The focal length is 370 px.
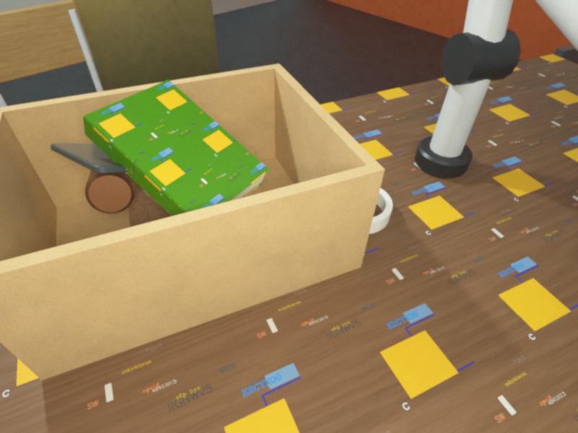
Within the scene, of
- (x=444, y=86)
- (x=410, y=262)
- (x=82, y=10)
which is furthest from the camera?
(x=82, y=10)

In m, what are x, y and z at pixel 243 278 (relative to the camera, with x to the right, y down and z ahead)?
(-0.052, 0.072, 0.431)

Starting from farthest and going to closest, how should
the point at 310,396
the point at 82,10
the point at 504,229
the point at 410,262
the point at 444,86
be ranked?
the point at 82,10 → the point at 444,86 → the point at 504,229 → the point at 410,262 → the point at 310,396

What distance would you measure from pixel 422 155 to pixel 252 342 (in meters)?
0.443

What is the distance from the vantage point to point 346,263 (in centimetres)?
49.9

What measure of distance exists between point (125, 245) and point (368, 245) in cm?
34.4

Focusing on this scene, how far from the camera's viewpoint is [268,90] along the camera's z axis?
60.7 cm

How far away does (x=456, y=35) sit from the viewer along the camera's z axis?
1.784ft

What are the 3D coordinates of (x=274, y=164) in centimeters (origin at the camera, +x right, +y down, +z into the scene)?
(-2.6, -9.6, 68.6)

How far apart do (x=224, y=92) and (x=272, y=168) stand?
0.160 meters

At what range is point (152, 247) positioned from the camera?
343 mm

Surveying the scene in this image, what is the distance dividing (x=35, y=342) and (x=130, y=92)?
0.337m

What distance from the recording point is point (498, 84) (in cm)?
95.0

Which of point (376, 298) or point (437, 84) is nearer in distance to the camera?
point (376, 298)

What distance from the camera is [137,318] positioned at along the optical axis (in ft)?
1.316

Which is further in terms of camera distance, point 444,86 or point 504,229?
point 444,86

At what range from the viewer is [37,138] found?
1.687 ft

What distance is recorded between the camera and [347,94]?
9.130 ft

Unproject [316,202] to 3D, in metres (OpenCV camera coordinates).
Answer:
(0.028, -0.015, 0.394)

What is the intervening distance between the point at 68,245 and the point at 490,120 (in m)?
0.836

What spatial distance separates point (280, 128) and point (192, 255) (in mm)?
332

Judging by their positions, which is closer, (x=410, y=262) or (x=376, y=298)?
(x=376, y=298)

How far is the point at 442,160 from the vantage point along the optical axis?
2.127ft
